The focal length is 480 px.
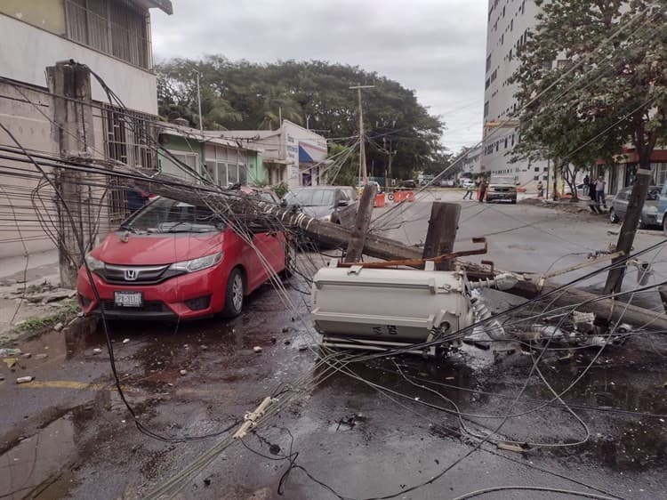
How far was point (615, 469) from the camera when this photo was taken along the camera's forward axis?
3172 millimetres

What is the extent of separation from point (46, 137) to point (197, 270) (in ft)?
26.8

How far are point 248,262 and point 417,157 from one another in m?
54.7

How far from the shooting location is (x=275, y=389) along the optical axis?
443 cm

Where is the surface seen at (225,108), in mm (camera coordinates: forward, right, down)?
(40031, -8939, -11661)

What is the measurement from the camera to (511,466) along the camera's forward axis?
10.5ft

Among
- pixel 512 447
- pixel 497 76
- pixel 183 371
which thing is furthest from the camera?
pixel 497 76

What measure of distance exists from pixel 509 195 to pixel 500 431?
3047 cm

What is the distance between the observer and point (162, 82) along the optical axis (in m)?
42.9

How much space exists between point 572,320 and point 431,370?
6.00 ft

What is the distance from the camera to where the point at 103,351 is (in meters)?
5.41

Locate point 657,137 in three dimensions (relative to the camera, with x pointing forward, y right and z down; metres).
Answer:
(18.03, 12.08, -4.19)

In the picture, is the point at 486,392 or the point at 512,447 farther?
the point at 486,392

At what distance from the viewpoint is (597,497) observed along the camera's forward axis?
288cm

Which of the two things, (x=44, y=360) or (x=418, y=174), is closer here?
(x=44, y=360)

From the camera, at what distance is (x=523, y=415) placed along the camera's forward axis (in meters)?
3.92

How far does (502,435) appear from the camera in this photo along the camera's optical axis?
11.8ft

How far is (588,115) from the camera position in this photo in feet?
58.6

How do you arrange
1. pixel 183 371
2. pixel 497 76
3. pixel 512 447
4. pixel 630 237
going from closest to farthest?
pixel 512 447, pixel 183 371, pixel 630 237, pixel 497 76

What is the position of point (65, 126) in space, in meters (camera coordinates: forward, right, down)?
(7.27, -4.03, -1.85)

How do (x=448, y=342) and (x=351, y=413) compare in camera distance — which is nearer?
(x=351, y=413)

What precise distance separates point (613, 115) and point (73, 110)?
17.2 metres

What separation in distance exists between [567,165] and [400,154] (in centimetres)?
3383
